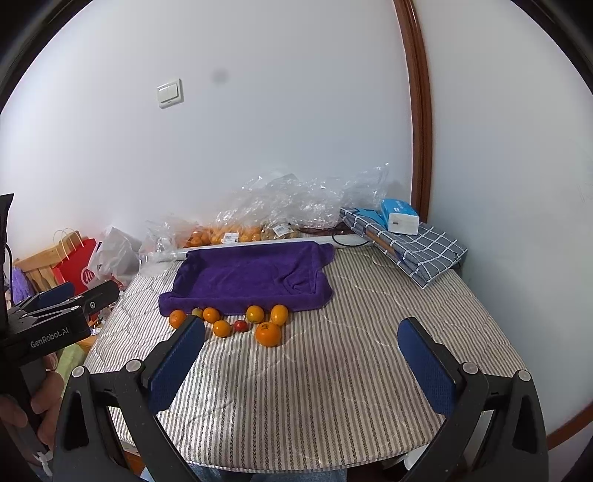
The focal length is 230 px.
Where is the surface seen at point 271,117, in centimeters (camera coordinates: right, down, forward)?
(-8.9, -40.6, 60.3)

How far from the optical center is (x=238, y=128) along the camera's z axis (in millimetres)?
609

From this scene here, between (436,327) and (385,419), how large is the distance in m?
0.20

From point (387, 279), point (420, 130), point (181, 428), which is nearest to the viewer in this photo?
point (181, 428)

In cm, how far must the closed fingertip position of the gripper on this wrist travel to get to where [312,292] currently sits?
32.7

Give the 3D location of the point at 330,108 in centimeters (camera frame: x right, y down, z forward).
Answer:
(9.1, -44.0, 60.0)

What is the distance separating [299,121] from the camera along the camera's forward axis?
2.020 ft

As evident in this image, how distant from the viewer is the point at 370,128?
635mm

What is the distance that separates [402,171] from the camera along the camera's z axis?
711 mm

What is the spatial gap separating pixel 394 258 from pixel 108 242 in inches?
34.77

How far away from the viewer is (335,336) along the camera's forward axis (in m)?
0.38

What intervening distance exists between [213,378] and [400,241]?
489mm

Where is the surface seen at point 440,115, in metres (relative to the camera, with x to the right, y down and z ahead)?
(0.427, -0.417, 0.508)

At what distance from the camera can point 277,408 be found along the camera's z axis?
0.27 metres

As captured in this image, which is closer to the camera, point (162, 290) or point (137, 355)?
point (137, 355)

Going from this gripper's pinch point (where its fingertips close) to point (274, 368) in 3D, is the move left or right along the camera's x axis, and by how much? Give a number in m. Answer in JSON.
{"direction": "left", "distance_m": 0.043}

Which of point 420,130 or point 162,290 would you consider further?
point 420,130

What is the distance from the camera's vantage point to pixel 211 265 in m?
0.59

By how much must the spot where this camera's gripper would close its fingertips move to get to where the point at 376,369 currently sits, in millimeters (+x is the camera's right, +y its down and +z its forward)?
(116, 145, 178)

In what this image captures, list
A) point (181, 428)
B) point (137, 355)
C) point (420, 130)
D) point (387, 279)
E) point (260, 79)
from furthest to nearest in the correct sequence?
point (420, 130)
point (260, 79)
point (387, 279)
point (137, 355)
point (181, 428)

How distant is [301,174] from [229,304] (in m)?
0.47

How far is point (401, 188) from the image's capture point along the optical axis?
2.425 ft

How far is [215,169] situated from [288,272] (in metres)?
0.42

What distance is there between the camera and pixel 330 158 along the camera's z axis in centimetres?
67.9

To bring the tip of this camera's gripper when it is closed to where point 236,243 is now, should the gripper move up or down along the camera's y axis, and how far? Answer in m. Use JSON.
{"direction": "up", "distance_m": 0.061}

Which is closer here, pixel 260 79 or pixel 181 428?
pixel 181 428

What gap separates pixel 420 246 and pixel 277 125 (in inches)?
21.12
